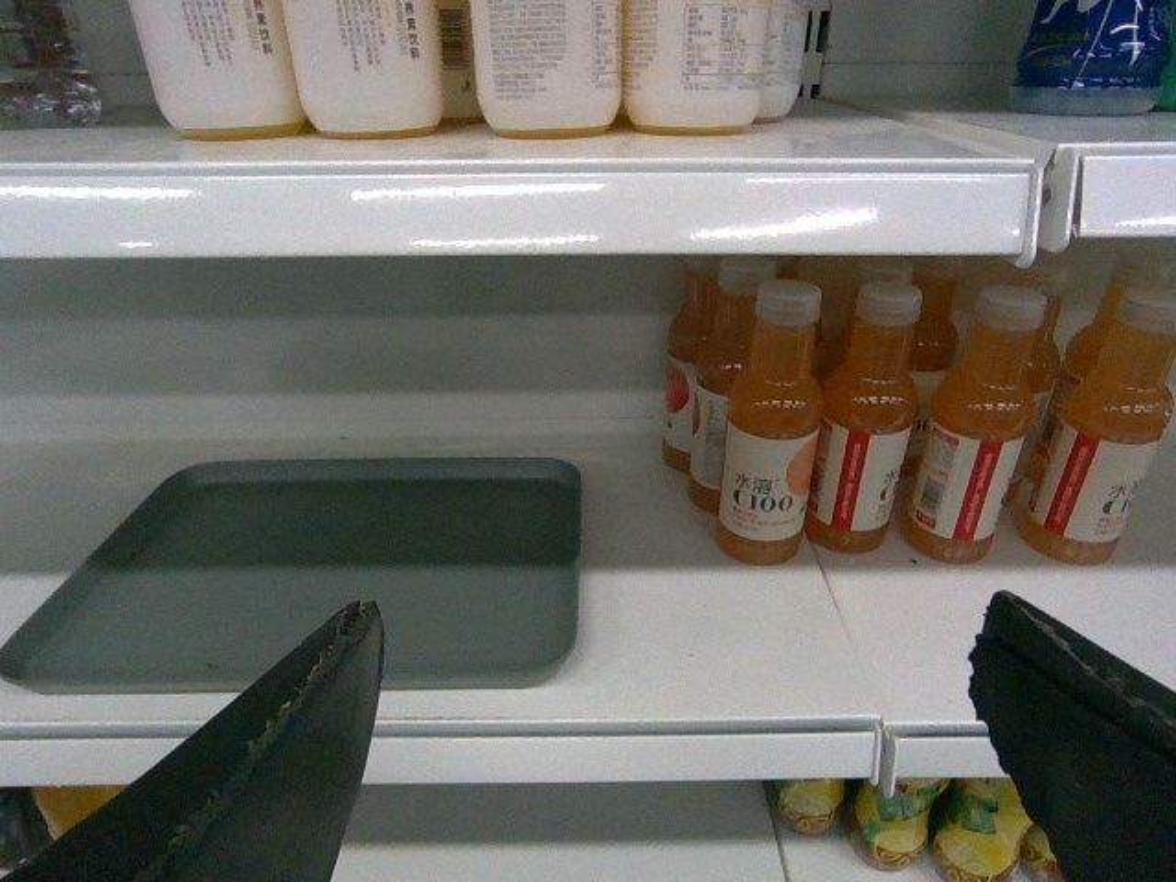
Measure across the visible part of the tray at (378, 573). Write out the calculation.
Actual size ≈ 34.8 cm
Edges: (71, 578), (576, 571)
Size in the image = √((576 - 71)² + (578 - 571)²) = 505 px
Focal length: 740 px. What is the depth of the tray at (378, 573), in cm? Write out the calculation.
Distance = focal length × actual size / size in the image = 740 × 34.8 / 505 = 51.0 cm
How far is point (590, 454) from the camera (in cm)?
65.5
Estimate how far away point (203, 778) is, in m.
0.067
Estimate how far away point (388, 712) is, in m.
0.409
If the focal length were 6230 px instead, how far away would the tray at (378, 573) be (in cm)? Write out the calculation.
Distance = focal length × actual size / size in the image = 6230 × 34.8 / 505 = 429.3 cm
